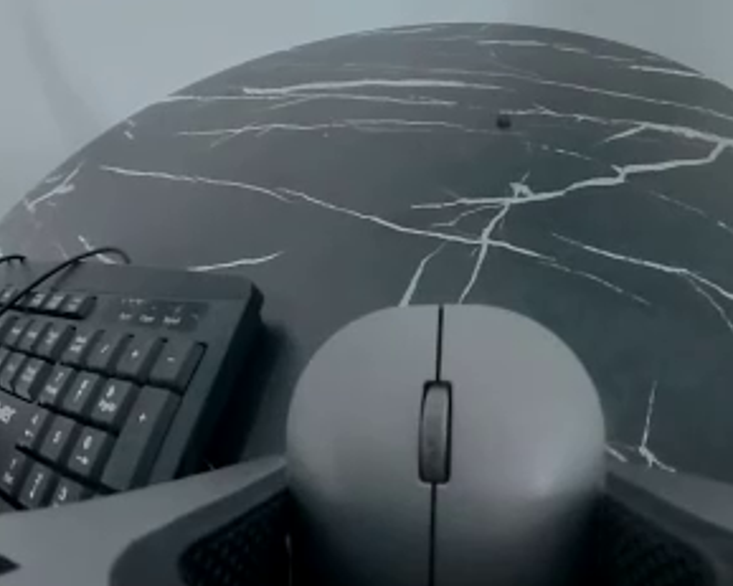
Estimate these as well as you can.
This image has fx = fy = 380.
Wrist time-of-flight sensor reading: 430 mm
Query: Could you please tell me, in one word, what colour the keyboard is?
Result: Black
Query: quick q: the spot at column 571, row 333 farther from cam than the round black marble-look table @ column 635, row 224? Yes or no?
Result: no
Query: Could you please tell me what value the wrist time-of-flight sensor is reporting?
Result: It reads 430 mm.
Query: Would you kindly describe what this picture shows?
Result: A computer mouse is between the gripper's jaws, with part of a keyboard to its left, on a dark round table with pale marble-like veins.
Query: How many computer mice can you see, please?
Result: There is one computer mouse.
